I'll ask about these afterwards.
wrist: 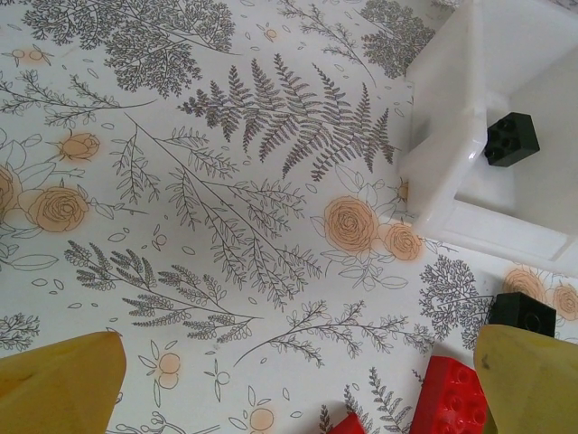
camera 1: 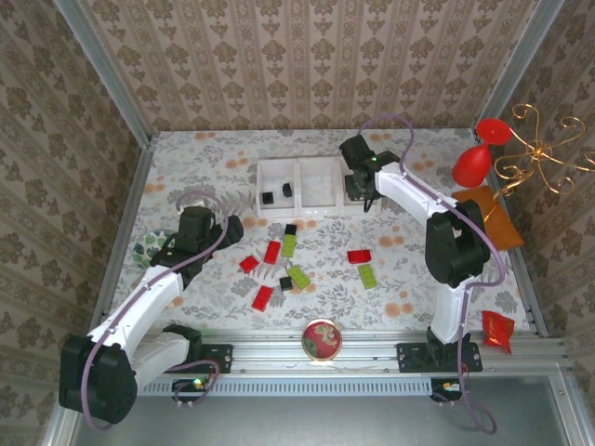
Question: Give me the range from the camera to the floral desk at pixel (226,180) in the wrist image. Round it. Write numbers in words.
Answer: Nine inches.

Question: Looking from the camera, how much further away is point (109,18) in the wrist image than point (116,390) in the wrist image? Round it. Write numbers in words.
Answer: Six inches.

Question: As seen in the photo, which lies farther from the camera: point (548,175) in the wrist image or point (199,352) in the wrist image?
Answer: Point (548,175) in the wrist image.

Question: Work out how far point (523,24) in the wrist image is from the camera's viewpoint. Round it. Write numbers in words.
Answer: Ten inches.

